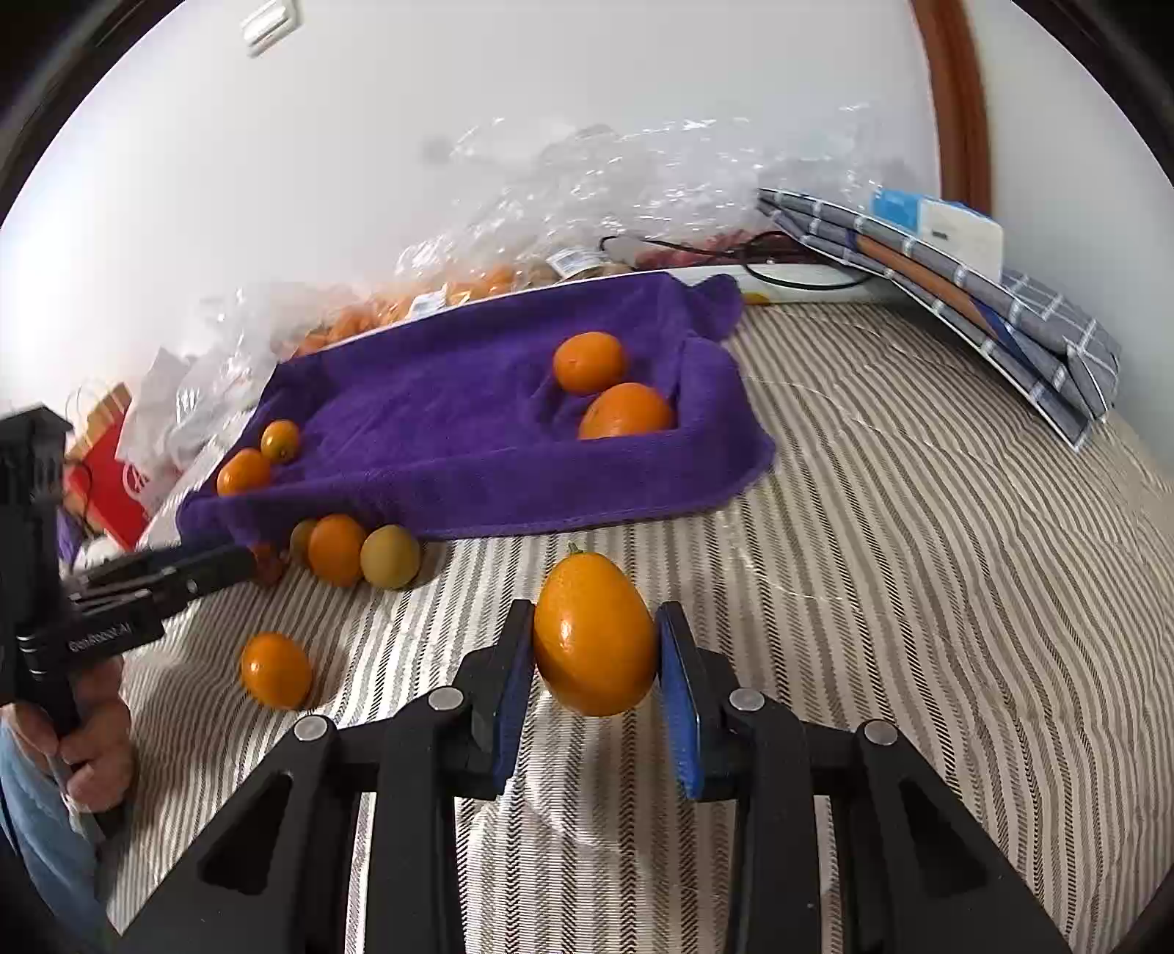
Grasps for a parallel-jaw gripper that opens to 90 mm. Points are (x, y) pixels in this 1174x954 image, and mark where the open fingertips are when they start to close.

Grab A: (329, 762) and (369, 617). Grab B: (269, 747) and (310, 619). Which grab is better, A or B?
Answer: B

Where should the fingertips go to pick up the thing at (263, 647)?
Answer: [[260, 729], [318, 632]]

